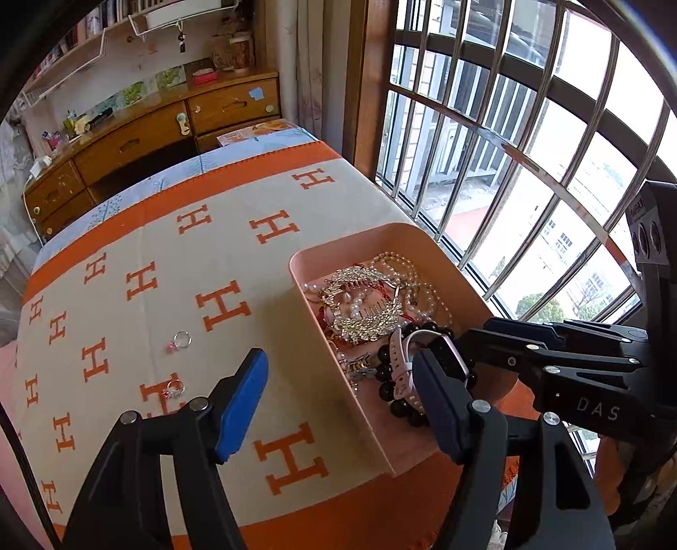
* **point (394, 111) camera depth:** 699mm.
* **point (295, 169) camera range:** 358mm.
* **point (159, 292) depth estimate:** 232mm.
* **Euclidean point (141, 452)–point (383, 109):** 911mm.
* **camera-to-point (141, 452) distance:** 52mm.
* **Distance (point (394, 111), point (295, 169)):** 586mm.
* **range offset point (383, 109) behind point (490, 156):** 203mm.
